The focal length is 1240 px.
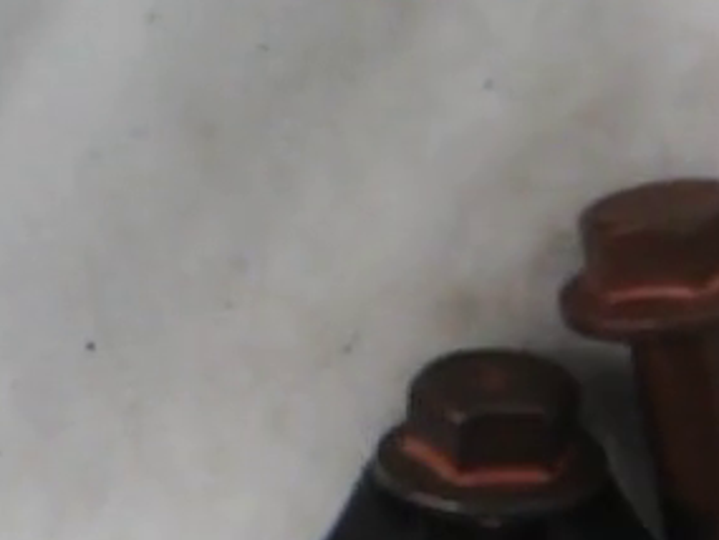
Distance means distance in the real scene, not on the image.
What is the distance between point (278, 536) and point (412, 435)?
0.025m

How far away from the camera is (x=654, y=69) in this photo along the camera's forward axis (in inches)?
4.37

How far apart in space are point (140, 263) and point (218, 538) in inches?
1.13

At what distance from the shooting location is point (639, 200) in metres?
0.109

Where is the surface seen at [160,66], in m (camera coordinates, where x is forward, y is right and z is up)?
(0.117, -0.019, 0.019)

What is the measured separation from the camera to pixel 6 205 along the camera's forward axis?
0.123m

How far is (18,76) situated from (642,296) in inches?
2.41

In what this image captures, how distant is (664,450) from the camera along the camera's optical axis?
0.362ft

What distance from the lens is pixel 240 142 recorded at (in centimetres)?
11.8

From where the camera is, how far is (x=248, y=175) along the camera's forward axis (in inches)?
4.67

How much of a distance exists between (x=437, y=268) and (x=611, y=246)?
20mm

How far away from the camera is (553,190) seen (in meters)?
0.115

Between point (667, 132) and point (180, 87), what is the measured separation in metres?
0.046

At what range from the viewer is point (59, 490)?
0.423ft

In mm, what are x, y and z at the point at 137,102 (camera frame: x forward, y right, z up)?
(118, -21, 16)

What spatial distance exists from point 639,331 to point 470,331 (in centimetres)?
2.0

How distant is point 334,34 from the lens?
0.114 m

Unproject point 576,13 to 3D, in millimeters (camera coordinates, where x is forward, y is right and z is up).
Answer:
(111, 20, 23)
